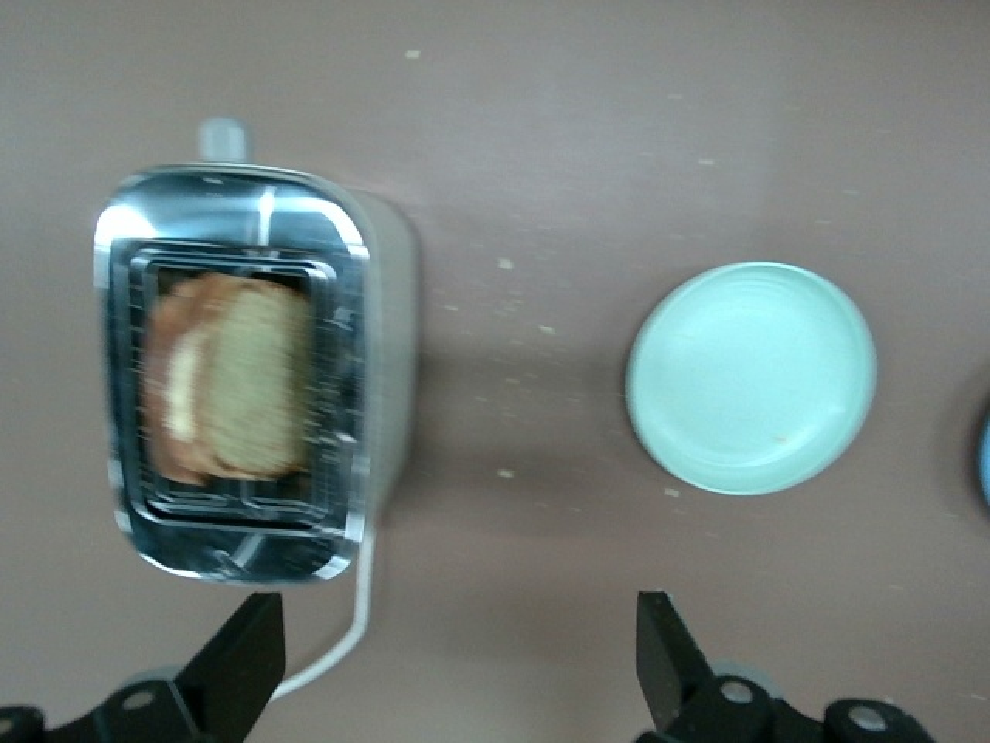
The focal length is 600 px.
Operator: Would you mind estimating how wide the slice is in meters?
Robot: 0.080 m
Operator: Quick one: is the blue plate at pixel 751,378 under 0.09 m wide? Yes or no?
Robot: no
Operator: Tell me the distance from the camera to the slice. Use meters.
Robot: 0.291 m
